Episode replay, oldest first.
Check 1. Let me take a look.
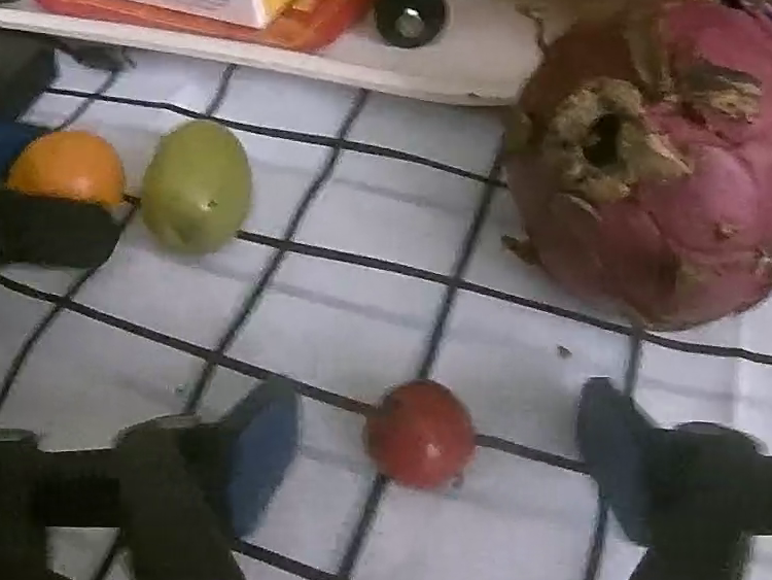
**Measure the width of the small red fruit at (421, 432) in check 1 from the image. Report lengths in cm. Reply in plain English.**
The real width of the small red fruit at (421, 432) in check 1 is roughly 2.2 centimeters.

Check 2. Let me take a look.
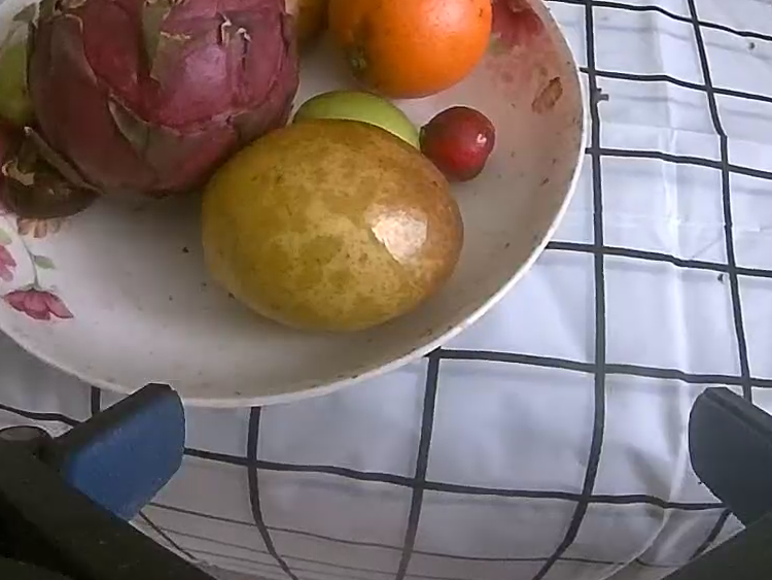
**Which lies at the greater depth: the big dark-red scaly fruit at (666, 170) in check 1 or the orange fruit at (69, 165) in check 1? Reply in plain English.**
For the big dark-red scaly fruit at (666, 170) in check 1 versus the orange fruit at (69, 165) in check 1, the deeper object is the orange fruit.

